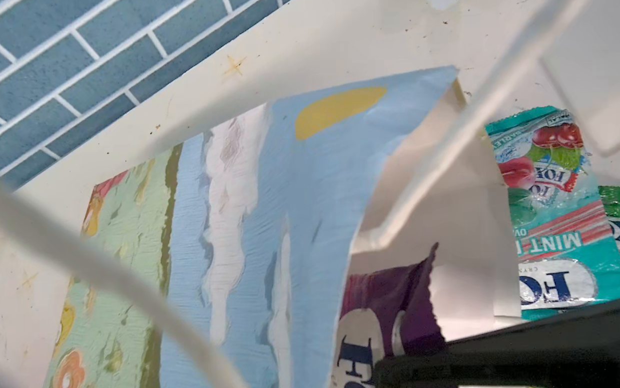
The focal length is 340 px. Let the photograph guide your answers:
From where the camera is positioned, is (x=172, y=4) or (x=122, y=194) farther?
(x=172, y=4)

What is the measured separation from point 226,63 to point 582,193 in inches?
14.12

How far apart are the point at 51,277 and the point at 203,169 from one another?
0.30m

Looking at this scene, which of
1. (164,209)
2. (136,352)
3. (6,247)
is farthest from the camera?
(6,247)

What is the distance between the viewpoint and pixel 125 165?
0.38m

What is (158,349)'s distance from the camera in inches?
5.39

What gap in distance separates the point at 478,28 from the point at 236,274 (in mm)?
363

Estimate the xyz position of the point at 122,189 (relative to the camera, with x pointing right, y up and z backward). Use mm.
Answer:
(-126, 2, -223)

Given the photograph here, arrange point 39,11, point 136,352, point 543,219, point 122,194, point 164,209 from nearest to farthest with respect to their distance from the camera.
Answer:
point 136,352, point 164,209, point 122,194, point 543,219, point 39,11

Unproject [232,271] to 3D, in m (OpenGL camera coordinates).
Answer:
(-0.032, -0.031, -0.134)

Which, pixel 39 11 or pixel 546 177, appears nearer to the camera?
pixel 546 177

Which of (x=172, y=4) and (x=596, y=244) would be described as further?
(x=172, y=4)

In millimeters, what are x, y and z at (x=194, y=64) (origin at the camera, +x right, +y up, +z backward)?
(-148, 147, -447)

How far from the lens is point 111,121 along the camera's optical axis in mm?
439

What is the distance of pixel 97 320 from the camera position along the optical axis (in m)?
0.17

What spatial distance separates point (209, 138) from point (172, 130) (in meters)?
0.23

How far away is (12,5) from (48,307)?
0.874ft

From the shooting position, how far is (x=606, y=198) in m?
0.26

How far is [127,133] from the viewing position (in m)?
0.40

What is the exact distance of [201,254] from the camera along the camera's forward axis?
152 millimetres

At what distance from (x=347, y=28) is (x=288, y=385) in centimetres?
38.7

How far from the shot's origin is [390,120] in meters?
0.10

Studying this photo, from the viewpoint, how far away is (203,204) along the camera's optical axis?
0.547 ft
